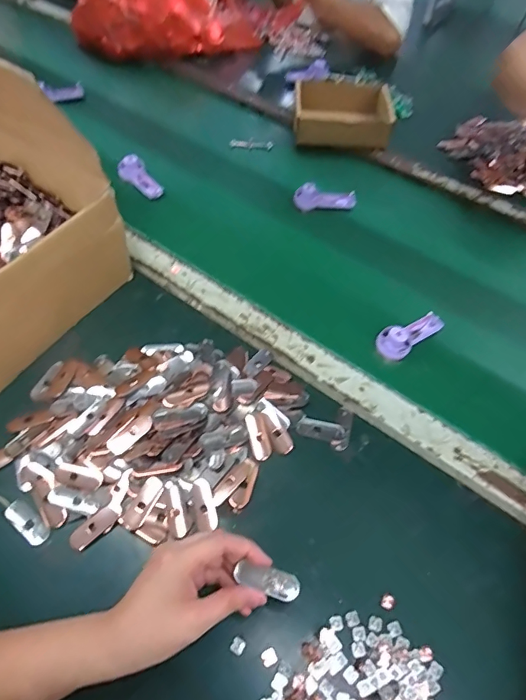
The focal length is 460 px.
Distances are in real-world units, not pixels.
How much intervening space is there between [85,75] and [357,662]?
3.830 feet

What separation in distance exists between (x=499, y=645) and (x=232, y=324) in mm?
409

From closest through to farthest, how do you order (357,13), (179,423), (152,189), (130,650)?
1. (130,650)
2. (179,423)
3. (152,189)
4. (357,13)

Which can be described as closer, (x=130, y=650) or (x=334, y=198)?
(x=130, y=650)

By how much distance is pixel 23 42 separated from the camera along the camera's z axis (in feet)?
3.556

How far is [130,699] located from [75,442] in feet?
0.738

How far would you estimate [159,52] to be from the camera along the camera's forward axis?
927 mm

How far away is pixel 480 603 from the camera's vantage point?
1.332 feet

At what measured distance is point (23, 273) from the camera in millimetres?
445

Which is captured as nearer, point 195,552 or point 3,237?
point 195,552

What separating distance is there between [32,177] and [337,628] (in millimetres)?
605

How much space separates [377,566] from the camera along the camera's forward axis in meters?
0.421

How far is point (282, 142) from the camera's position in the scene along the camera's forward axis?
2.680 ft

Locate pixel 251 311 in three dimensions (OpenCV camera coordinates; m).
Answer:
(-0.015, -0.049, 0.584)

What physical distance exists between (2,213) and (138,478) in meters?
0.360

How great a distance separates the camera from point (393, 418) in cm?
50.5

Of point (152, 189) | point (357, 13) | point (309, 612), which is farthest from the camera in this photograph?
point (357, 13)

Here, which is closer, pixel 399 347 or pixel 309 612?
pixel 309 612

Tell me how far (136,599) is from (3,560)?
158mm

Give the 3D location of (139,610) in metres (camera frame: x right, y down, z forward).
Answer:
(-0.088, 0.185, 0.327)

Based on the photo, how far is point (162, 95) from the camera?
934mm

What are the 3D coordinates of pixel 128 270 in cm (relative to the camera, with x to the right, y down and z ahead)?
(-17.3, -10.2, 59.4)

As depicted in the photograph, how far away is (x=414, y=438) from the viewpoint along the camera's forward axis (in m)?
0.494
